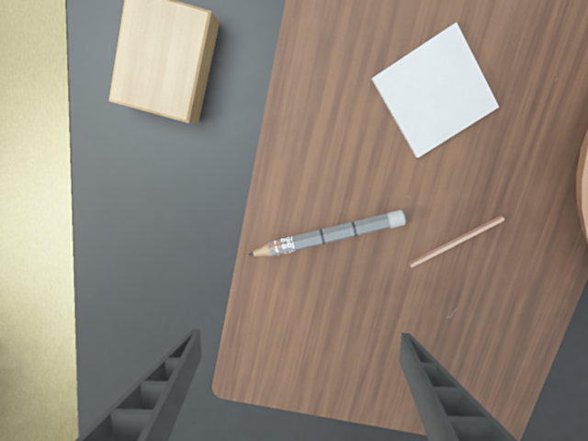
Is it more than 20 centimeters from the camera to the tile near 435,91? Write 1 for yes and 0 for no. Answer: 1
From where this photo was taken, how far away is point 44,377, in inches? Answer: Approx. 52.0 inches
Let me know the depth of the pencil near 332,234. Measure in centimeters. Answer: Approx. 25.6 centimeters
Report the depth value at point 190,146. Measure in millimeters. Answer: Approx. 252 millimeters
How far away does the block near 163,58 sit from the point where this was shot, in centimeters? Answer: Approx. 21.4 centimeters
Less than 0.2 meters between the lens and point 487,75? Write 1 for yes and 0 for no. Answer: 0
